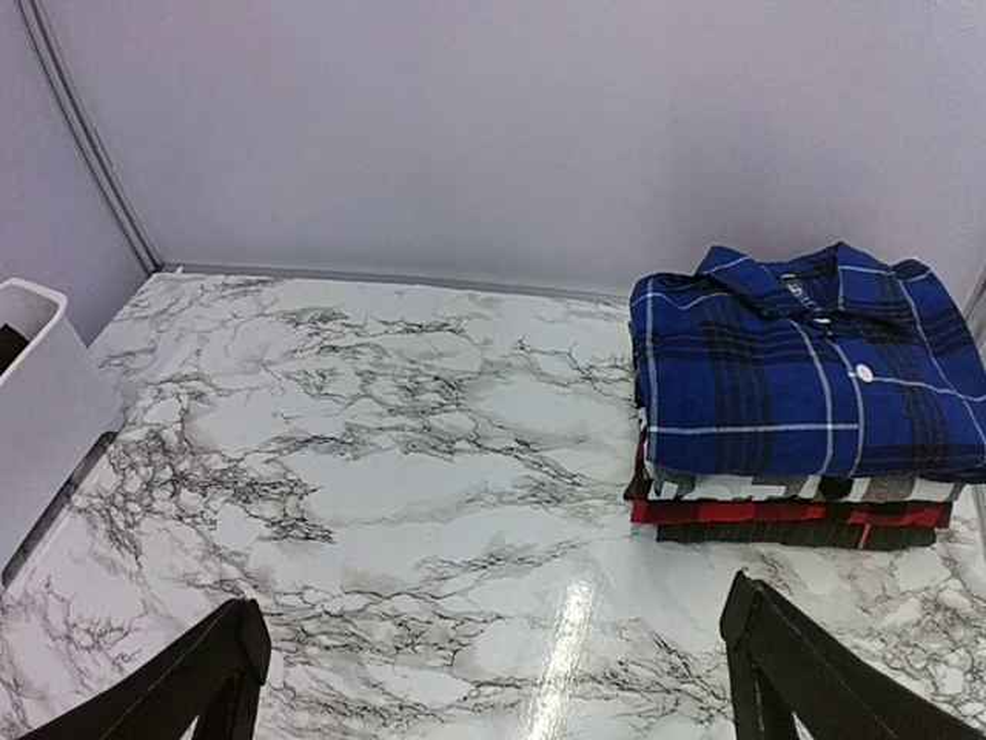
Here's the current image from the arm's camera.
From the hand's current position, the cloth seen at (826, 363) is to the right.
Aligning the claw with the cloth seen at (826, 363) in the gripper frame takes 20.8 cm right and 3.0 cm down.
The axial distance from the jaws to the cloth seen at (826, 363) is 18.3 cm.
